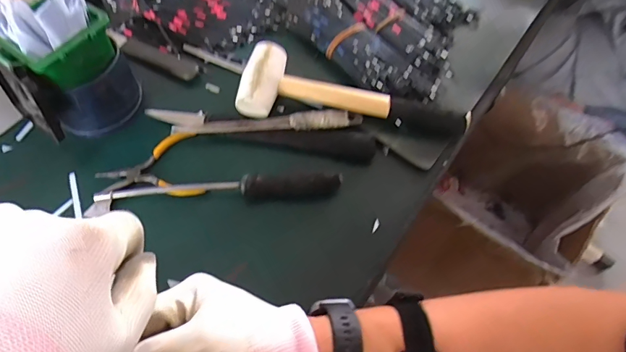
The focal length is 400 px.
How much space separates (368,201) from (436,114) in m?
0.122

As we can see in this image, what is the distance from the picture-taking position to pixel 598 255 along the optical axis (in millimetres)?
1140

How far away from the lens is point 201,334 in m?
0.233

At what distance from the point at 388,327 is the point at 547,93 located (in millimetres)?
772

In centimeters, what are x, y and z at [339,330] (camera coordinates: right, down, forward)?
(1.7, 10.1, 26.5)

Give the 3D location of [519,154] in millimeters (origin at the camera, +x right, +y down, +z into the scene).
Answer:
(466, -48, 931)

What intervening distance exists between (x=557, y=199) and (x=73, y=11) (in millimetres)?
1005

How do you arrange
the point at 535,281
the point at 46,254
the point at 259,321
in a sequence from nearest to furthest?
the point at 46,254
the point at 259,321
the point at 535,281

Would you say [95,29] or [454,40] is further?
[454,40]

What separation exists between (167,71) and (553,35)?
74.5 centimetres

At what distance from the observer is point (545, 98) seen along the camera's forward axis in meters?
0.851

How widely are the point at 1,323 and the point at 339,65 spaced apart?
42.9 centimetres

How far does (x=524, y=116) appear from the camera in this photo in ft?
2.820

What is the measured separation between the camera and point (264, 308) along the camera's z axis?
0.270 meters

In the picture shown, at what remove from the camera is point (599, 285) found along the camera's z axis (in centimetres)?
128.4

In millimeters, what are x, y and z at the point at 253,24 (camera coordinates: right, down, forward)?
(-80, -202, 541)

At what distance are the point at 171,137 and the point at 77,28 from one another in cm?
13.7

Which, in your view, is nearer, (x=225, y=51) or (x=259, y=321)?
(x=259, y=321)

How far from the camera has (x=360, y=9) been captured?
52.9 cm

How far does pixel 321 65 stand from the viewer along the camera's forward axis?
52.4 centimetres

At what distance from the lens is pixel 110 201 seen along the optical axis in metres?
0.413

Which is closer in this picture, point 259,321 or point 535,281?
point 259,321

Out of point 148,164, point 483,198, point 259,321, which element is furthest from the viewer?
point 483,198
